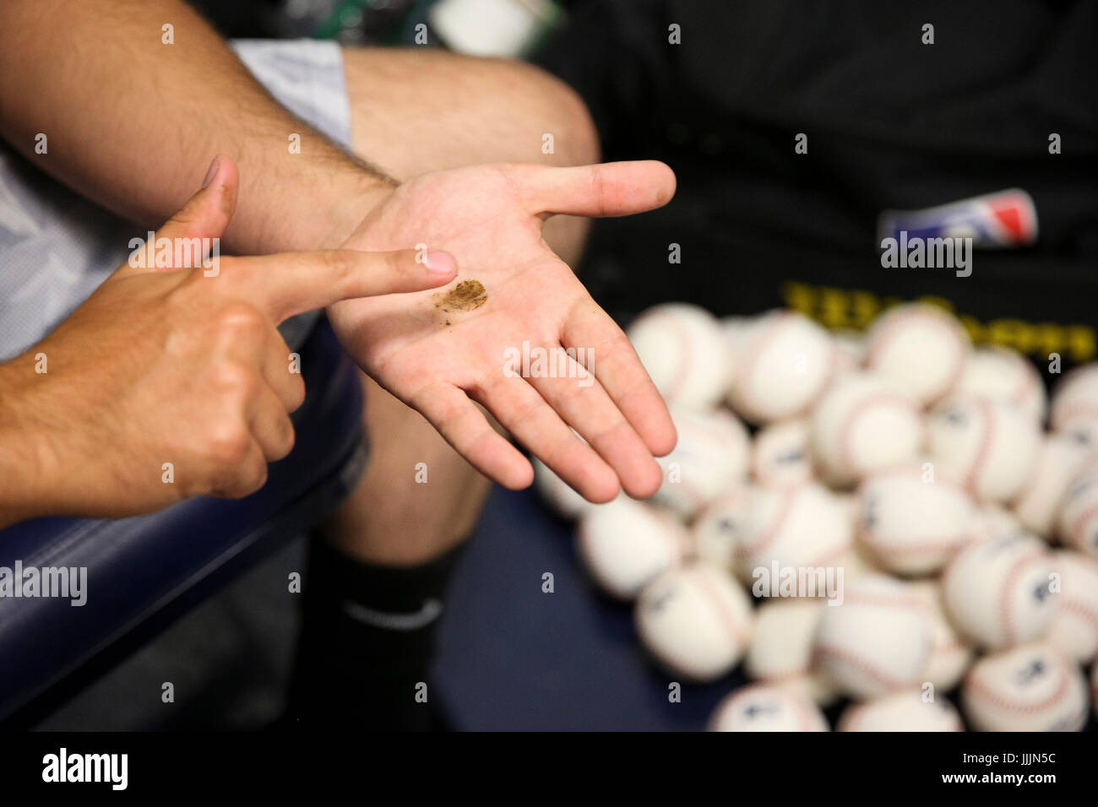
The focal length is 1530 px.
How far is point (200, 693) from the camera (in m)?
1.06
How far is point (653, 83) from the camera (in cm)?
112.6
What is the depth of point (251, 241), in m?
0.79
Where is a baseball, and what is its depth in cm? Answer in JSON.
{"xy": [1025, 692], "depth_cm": 89.5}
